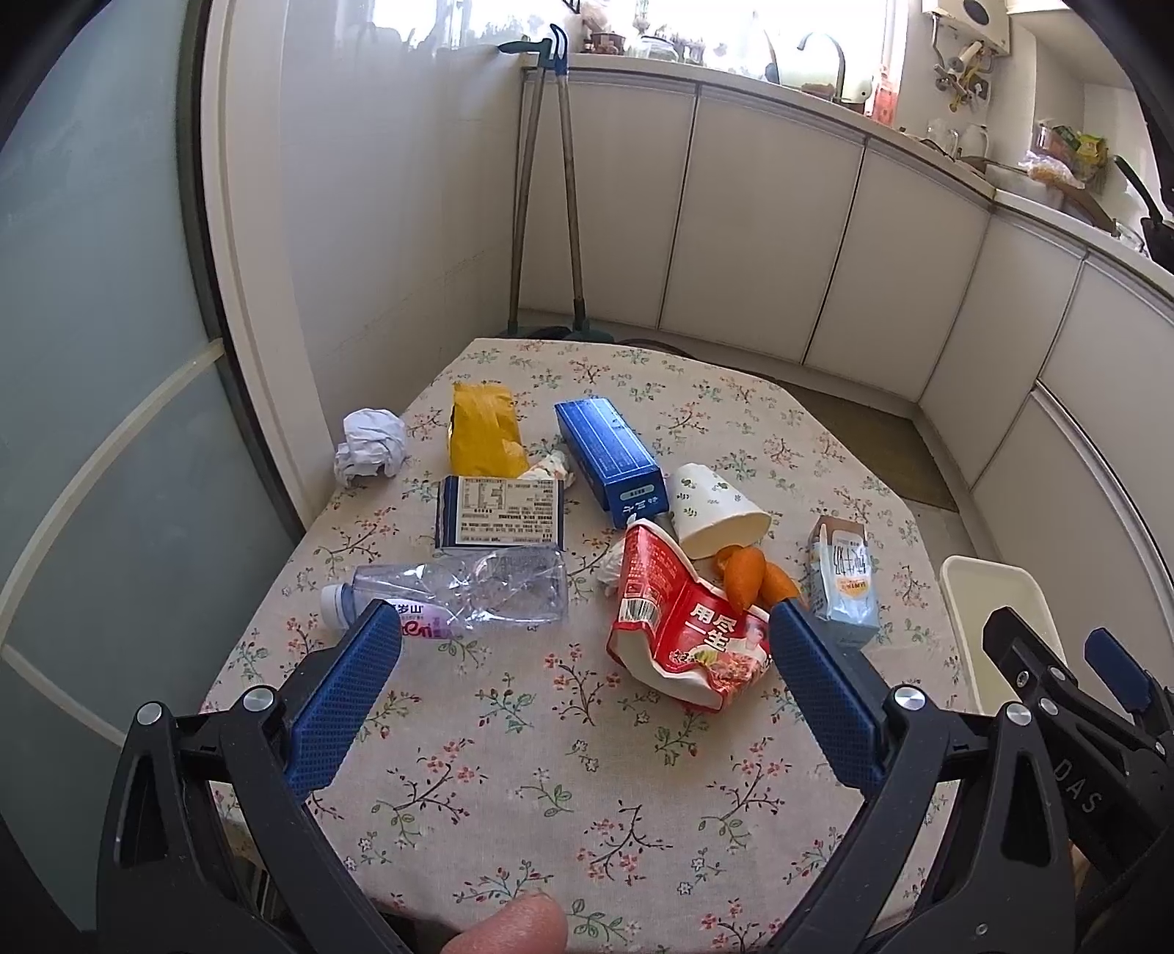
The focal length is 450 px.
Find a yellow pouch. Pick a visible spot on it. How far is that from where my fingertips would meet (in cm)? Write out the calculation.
Where the fingertips would meet: at (586, 598), depth ≈ 13.1 cm
Yellow pouch: at (486, 439), depth ≈ 40.8 cm
Ahead = object depth − fingertip depth = 40.8 − 13.1 = 27.7 cm
Right of the fingertips ≈ -9.1 cm
Down from the fingertips ≈ -7.2 cm
Straight-line distance = √(ahead² + right² + down²) = √(27.7² + (-9.1)² + (-7.2)²) = 30.0 cm
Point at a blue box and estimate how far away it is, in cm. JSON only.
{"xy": [625, 478], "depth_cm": 38.0}
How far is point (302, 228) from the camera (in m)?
0.386
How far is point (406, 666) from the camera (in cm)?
27.7
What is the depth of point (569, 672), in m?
0.290
